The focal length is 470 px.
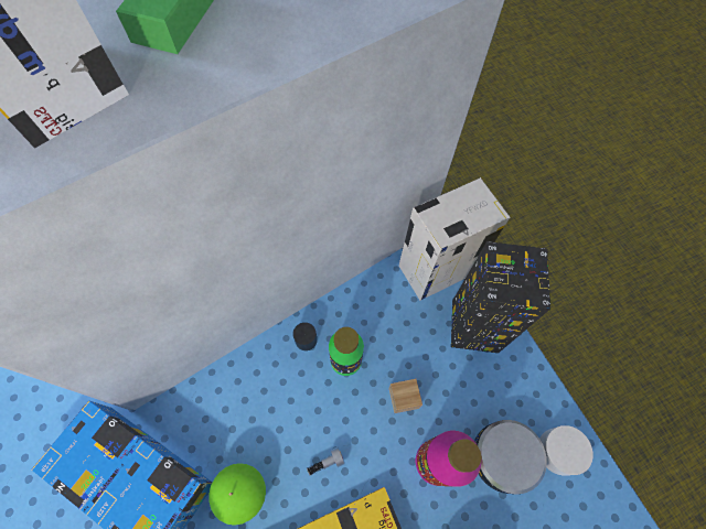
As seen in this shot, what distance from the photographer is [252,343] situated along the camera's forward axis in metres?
0.66

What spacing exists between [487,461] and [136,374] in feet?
1.41

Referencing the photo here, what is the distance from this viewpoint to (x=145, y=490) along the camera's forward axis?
0.53 meters

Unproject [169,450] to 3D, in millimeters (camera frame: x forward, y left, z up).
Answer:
(603, 236, -239)

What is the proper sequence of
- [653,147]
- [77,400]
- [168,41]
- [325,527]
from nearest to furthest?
[168,41]
[325,527]
[77,400]
[653,147]

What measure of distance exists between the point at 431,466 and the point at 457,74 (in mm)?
395

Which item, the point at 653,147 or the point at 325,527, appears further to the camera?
the point at 653,147

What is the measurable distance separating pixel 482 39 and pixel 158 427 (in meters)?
0.59

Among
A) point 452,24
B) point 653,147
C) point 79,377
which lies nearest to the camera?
point 452,24

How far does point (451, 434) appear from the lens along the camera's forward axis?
1.643 feet

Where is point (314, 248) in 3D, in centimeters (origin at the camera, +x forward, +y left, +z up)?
(55.2, 4.5, 1.9)

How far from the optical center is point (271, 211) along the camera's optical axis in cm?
43.5

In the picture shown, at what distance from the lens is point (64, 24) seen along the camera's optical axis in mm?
256

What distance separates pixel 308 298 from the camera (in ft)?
2.19

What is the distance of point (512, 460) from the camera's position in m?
0.57

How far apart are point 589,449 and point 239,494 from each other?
1.399ft

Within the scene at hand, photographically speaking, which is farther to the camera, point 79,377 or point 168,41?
point 79,377

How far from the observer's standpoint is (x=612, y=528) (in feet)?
1.88

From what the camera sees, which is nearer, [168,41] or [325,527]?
[168,41]

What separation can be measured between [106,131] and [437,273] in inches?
16.85

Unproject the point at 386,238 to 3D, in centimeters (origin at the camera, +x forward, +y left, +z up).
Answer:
(66.2, -4.7, 3.7)

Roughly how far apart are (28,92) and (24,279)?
5.08 inches

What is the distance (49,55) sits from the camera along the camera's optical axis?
0.26m
